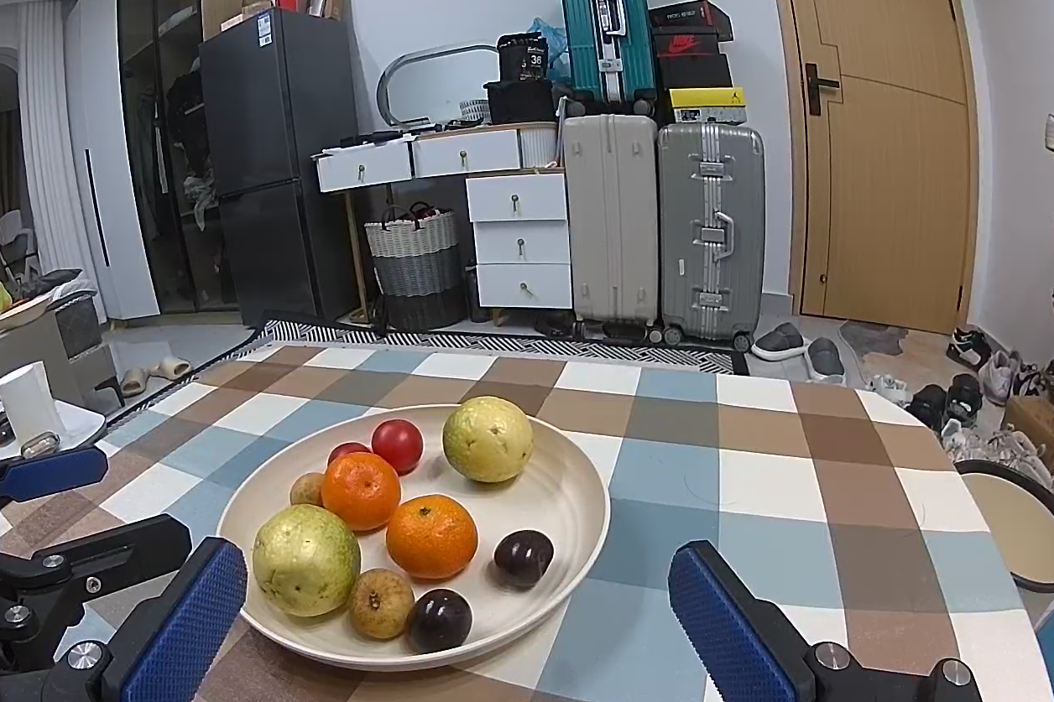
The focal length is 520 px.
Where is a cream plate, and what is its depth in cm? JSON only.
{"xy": [561, 496], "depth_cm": 29.2}
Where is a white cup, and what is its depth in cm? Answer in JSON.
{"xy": [25, 393], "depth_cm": 61.3}
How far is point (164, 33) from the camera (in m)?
2.048
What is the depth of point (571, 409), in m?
0.403
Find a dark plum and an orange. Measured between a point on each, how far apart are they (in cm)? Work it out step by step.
Dark plum: pixel (524, 556), depth ≈ 23.3 cm
Orange: pixel (431, 533), depth ≈ 23.5 cm
Offset across the image ≈ 4.5 cm
Depth offset = 23.5 - 23.3 = 0.2 cm
Straight-line distance = √(offset across the image² + depth offset²) = √(4.5² + 0.2²) = 4.5 cm
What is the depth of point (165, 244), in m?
2.709
